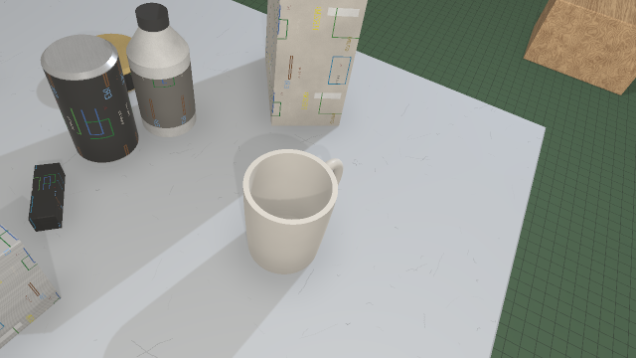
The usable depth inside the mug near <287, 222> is 9.2 centimeters.
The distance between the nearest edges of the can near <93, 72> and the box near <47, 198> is 2.5 centimeters.
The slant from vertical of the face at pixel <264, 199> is 4 deg.
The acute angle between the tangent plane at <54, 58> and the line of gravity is 90 deg.
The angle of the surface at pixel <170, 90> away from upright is 0 deg.
